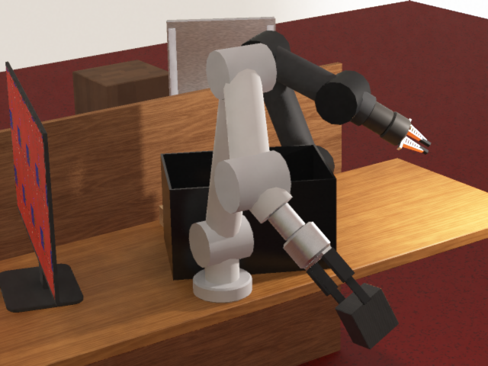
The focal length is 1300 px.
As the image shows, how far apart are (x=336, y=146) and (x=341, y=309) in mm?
1639

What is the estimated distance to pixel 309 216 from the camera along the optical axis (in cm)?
297.1

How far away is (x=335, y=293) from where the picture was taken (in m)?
2.46

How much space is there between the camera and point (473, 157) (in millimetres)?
6028

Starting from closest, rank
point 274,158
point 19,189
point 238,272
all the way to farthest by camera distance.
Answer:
point 274,158 < point 238,272 < point 19,189

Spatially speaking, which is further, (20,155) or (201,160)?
(201,160)

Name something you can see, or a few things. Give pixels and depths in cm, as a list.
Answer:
- monitor (34, 213): 282.5 cm

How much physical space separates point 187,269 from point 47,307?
334mm

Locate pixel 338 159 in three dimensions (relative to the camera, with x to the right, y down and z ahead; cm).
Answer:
(28.9, -7.1, 400.1)

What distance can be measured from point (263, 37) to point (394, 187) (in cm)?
57.9

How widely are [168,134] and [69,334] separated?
1.01 metres

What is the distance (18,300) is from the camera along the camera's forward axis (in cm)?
287.0

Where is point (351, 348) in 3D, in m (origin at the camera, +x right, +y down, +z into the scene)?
(0.351, 0.538, 4.242)

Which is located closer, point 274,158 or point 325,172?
point 274,158

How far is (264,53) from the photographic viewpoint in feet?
8.61

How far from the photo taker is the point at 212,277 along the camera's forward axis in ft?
9.41

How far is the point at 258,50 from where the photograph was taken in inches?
103.45

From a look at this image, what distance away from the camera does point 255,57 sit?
2.61 metres
